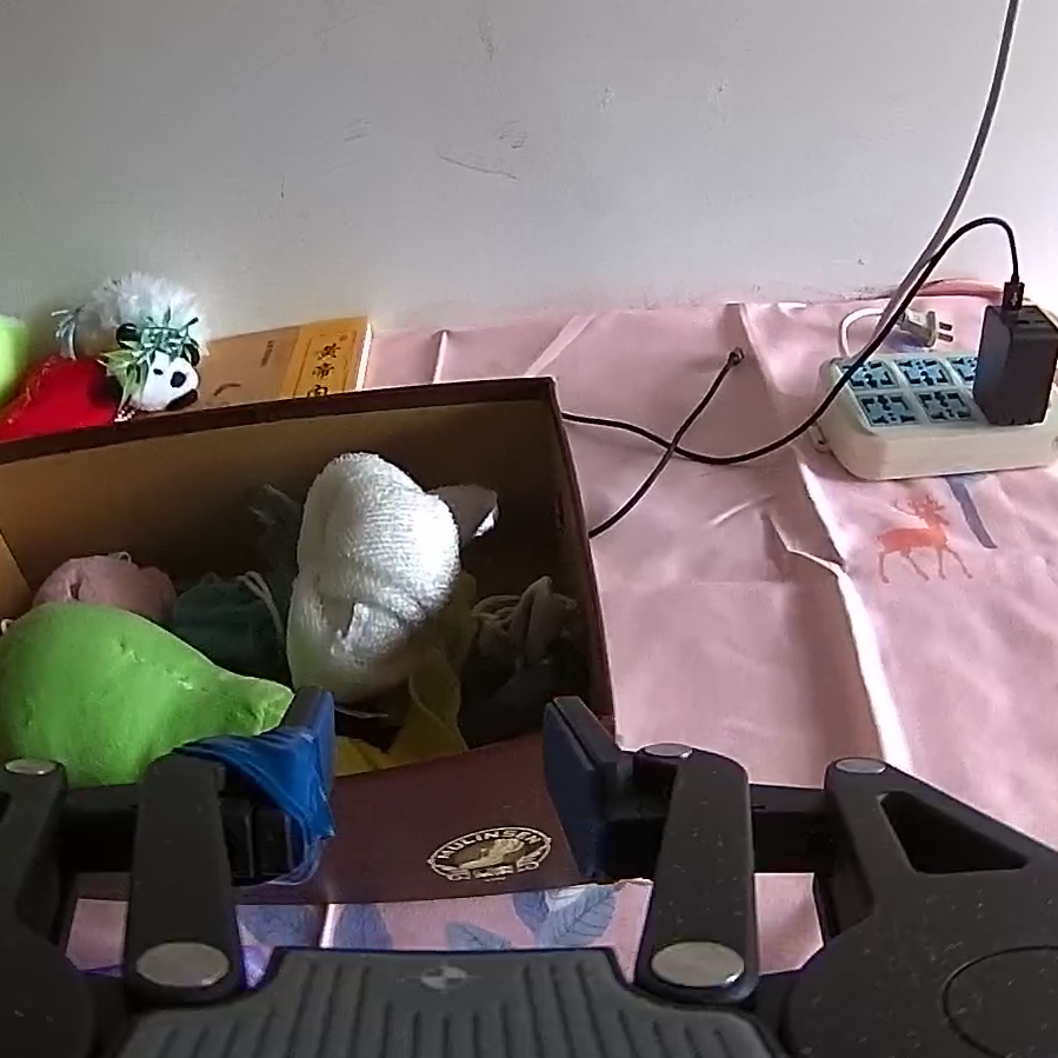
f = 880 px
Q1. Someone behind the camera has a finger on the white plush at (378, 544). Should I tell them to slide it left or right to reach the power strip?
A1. right

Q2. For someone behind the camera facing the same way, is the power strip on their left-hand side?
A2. no

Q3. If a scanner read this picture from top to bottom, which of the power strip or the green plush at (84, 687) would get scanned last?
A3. the green plush

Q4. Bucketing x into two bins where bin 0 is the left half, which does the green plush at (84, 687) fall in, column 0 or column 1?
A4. column 0

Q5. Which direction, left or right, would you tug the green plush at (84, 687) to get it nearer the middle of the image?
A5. right

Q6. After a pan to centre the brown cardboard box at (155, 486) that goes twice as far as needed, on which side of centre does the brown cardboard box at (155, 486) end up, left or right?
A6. right

